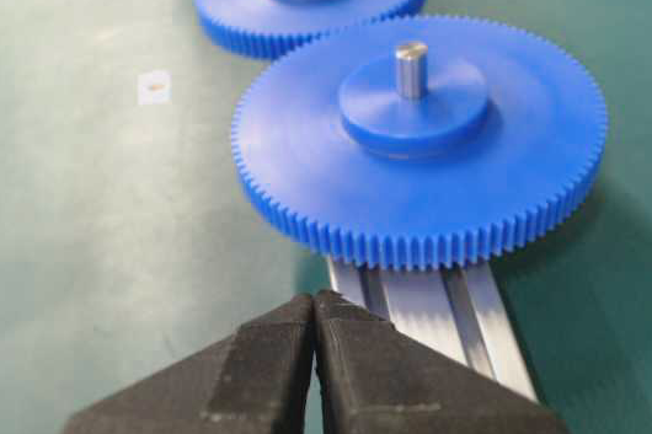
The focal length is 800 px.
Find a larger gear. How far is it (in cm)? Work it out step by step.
Location: (377, 177)
Opposite edges: (233, 143), (603, 143)
Apparent span = 603 - 233 = 370 px
Physical span: about 14.4 cm
Distance = focal length * physical span / apparent span = 800 * 14.4 / 370 = 31.1 cm
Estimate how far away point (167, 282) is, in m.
0.35
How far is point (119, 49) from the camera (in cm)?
48.9
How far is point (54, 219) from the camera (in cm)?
38.9
